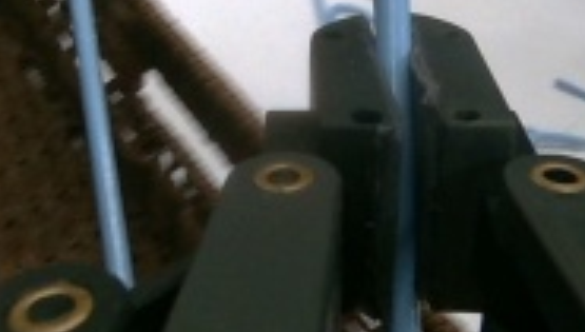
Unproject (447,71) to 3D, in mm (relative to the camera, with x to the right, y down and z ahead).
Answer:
(22, -14, 97)

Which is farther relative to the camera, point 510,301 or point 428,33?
point 428,33

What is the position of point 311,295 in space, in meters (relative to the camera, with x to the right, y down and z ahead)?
(0.002, 0.012, 0.062)

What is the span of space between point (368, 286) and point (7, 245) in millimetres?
242

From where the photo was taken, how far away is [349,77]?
0.098 metres

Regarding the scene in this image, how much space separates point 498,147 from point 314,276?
3.3 cm

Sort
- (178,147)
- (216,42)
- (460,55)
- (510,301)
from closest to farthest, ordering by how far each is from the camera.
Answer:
(510,301) → (460,55) → (178,147) → (216,42)

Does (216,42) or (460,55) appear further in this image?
(216,42)

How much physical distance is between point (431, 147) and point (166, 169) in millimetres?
202

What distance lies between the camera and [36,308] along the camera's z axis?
6.6 centimetres

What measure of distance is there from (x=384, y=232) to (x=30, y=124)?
0.281 meters

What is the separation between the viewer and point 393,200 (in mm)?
89

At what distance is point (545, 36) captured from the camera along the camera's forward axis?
48.4 centimetres

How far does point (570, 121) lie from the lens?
43.4cm

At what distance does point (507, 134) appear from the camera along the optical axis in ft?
0.276

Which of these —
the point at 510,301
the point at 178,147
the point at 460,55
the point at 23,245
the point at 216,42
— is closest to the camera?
the point at 510,301

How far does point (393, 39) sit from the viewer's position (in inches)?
4.11

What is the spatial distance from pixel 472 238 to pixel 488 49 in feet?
1.306

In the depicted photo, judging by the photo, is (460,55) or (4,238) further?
(4,238)

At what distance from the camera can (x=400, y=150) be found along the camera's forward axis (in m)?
0.088

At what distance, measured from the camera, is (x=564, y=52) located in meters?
0.479

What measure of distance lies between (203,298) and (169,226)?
0.768 ft

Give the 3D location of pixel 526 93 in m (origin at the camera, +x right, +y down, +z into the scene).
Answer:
(0.154, -0.048, 0.440)
